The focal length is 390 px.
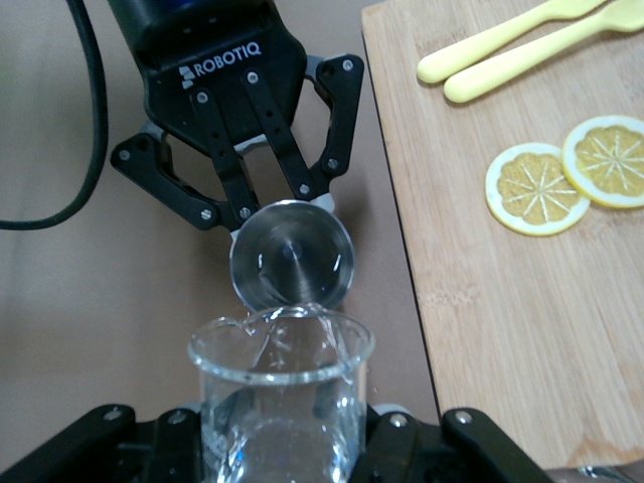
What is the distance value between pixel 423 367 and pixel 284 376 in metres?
0.149

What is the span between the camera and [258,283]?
0.167 metres

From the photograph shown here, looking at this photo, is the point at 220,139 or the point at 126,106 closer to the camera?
the point at 220,139

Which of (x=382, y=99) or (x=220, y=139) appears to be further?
(x=382, y=99)

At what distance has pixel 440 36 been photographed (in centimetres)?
28.3

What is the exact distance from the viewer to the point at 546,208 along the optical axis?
0.225 meters

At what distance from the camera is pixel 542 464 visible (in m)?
0.193

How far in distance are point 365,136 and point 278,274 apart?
0.165m

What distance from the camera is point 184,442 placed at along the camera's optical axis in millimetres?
97

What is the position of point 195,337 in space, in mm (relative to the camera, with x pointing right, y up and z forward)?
(-78, -57, 234)

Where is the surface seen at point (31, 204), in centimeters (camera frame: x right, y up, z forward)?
(-27.9, 3.7, 36.7)

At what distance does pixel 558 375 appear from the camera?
20.2cm

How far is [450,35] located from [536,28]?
57mm

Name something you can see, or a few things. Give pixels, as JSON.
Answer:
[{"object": "beaker", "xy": [277, 392]}]

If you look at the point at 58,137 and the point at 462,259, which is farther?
the point at 58,137

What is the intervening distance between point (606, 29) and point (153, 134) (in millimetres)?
280

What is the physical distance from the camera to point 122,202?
0.338 m

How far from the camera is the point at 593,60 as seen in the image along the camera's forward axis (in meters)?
0.248
